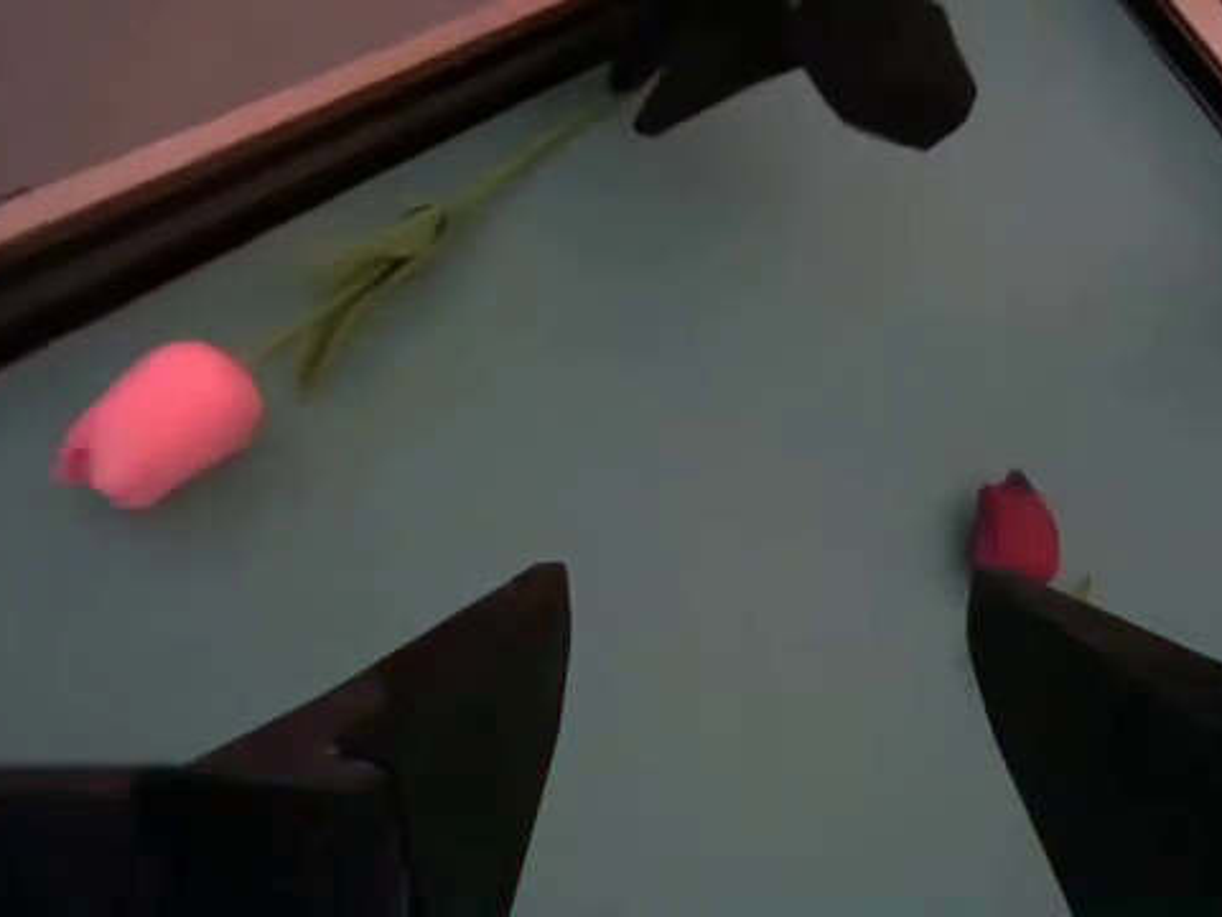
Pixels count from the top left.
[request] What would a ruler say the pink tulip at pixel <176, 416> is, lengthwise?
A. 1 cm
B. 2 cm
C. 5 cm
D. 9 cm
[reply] C. 5 cm
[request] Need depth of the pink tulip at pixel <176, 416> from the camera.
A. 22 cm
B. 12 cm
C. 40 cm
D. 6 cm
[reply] A. 22 cm
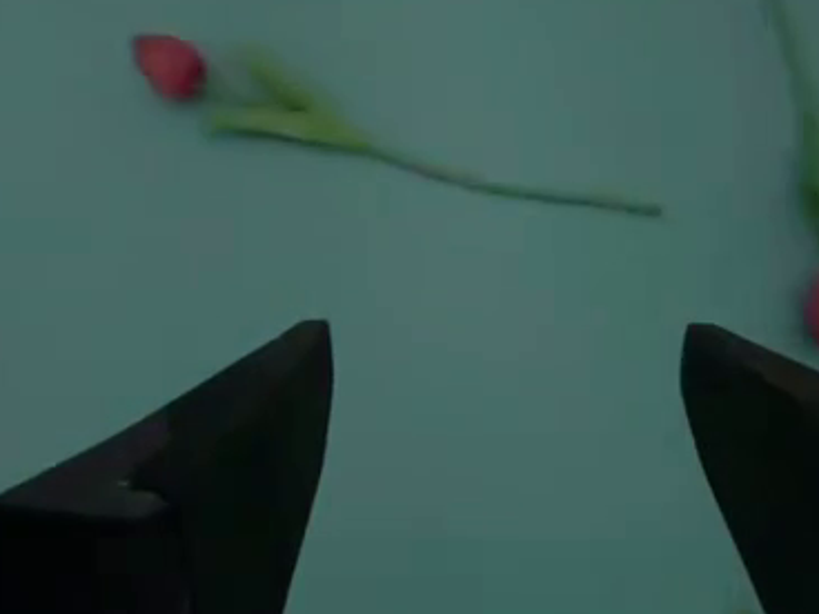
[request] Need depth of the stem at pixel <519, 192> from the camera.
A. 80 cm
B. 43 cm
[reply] B. 43 cm
